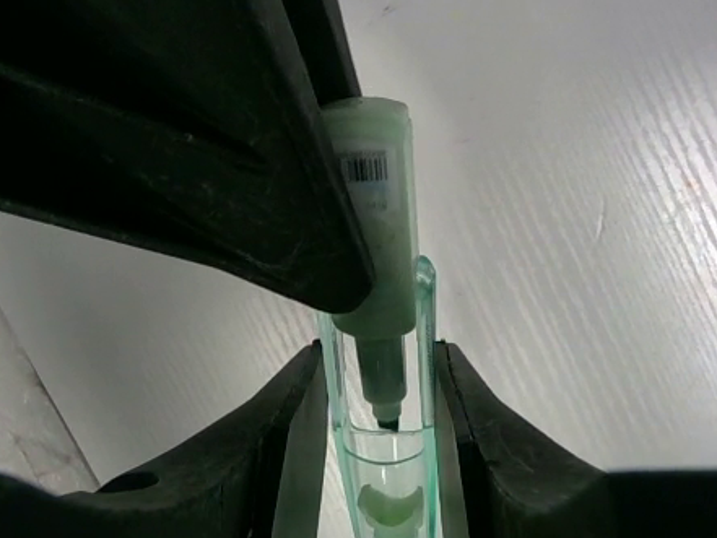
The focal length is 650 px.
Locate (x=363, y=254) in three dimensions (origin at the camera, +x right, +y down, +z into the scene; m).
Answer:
(0.001, -0.003, 0.123)

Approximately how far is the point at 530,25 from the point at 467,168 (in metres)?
0.052

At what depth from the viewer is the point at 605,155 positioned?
215 mm

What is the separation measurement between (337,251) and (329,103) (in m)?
0.032

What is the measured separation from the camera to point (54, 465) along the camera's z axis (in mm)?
272

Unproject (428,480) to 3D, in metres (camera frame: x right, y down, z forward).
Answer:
(0.017, 0.052, 0.157)

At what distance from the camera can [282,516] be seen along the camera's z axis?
8.5cm

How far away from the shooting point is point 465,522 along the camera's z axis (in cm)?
6.8

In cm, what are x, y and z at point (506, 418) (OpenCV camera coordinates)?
(2.2, 2.3, 9.6)

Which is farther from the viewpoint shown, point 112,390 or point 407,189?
point 112,390

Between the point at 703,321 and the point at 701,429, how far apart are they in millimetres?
41

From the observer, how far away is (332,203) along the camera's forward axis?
113mm

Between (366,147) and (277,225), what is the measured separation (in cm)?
2.3

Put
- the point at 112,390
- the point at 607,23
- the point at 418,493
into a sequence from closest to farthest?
the point at 418,493 < the point at 607,23 < the point at 112,390

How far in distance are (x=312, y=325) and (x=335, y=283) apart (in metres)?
0.123

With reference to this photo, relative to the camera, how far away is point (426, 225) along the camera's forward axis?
0.231 metres

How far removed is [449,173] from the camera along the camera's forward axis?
0.741ft

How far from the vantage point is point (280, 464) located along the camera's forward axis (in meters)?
0.085

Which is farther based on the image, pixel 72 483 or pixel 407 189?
pixel 72 483

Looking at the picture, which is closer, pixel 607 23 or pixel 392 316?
pixel 392 316

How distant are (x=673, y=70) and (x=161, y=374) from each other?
0.218 meters

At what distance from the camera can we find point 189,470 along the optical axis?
7.9 centimetres

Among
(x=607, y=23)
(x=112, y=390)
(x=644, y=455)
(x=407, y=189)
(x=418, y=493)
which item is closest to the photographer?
(x=407, y=189)
